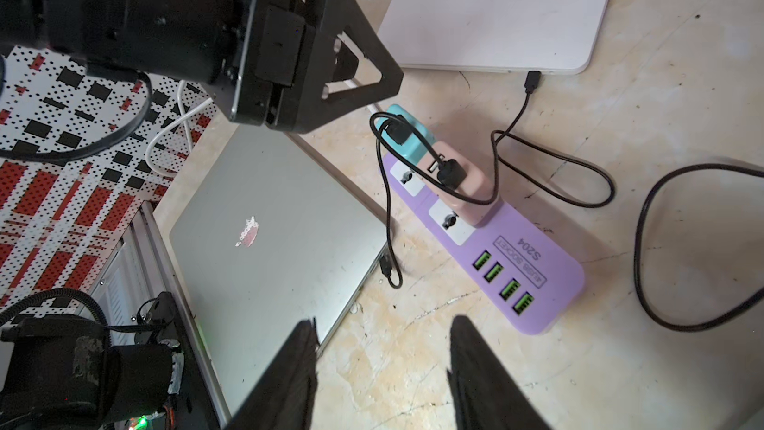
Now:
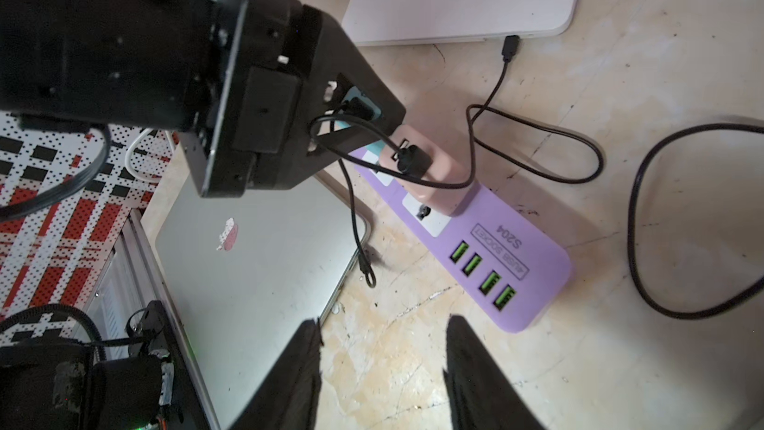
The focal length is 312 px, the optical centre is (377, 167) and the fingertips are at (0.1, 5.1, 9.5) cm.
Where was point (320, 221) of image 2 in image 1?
[345, 224]
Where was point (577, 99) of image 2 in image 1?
[591, 132]
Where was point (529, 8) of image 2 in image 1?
[550, 48]
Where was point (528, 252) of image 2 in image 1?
[547, 263]
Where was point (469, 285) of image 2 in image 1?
[490, 290]
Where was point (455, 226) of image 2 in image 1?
[479, 236]
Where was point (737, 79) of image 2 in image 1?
[733, 127]
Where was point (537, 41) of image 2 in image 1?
[557, 78]
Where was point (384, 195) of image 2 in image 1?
[410, 204]
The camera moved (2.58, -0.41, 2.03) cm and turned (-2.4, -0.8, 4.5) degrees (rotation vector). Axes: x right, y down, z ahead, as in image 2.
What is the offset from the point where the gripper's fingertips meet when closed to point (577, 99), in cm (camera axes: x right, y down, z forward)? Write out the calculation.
Same point in image 1: (591, 132)
Lens distortion: small
With the camera's turn undone = (591, 132) rotated by (2.4, 0.8, -4.5) degrees = (595, 101)
Shift in x = 595 - 577 = 18 px
Pixels from centre = 595 - 377 = 218 px
Depth = (focal length · move right - pixels from centre · move ahead) / shift = (312 · 2.58 - 218 · 2.03) / 18 = (804.96 - 442.54) / 18 = 362.42 / 18 = 20.1 cm
Right of the camera ≈ 12.9 cm
Down from the camera ≈ -4.1 cm
From the fingertips = (right, down, depth) - fingertips = (12.9, -4.1, 20.1) - (0.1, 5.1, 9.5) = (12.8, -9.2, 10.6) cm
If I closed now, would that point be between the fingertips? no
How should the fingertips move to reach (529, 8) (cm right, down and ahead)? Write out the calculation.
Same point in image 1: (550, 48)
Lens distortion: small, but non-square pixels can throw off triangulation
Estimated depth ≈ 21.1 cm
Right of the camera ≈ 10.3 cm
Down from the camera ≈ -10.0 cm
From the fingertips = (right, down, depth) - fingertips = (10.3, -10.0, 21.1) - (0.1, 5.1, 9.5) = (10.2, -15.1, 11.6) cm
If I closed now, would that point be between the fingertips? no
